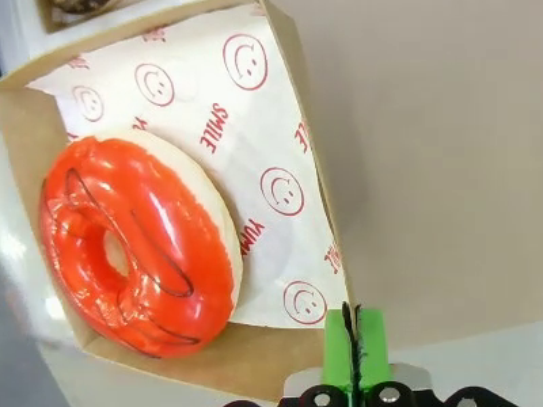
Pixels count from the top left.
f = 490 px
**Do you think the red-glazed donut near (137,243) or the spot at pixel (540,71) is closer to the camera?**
red-glazed donut near (137,243)

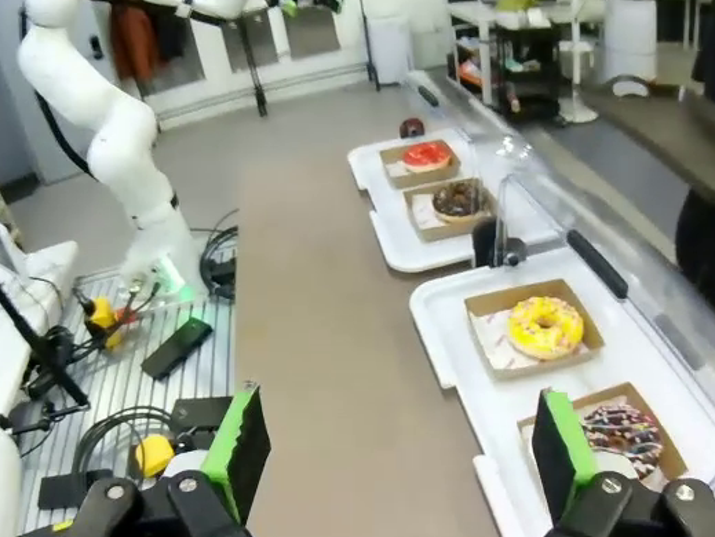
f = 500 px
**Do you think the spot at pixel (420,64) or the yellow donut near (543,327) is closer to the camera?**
yellow donut near (543,327)

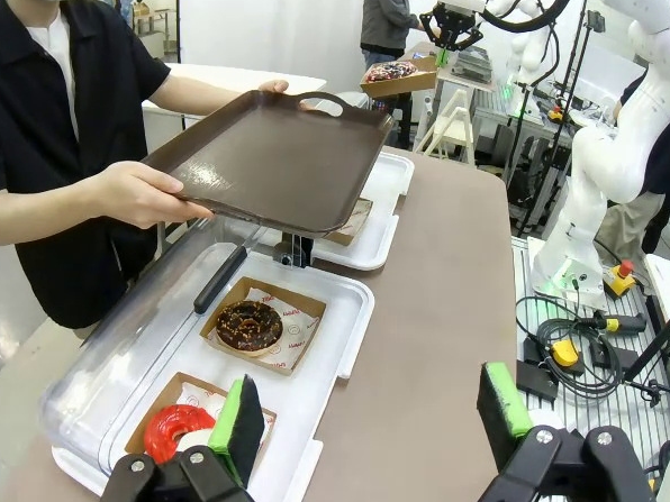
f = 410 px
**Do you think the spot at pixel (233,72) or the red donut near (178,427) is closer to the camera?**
red donut near (178,427)

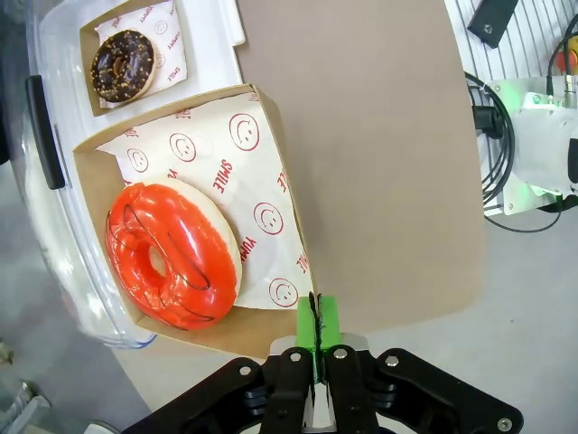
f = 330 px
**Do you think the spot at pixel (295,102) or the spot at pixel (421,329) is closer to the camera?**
spot at pixel (295,102)

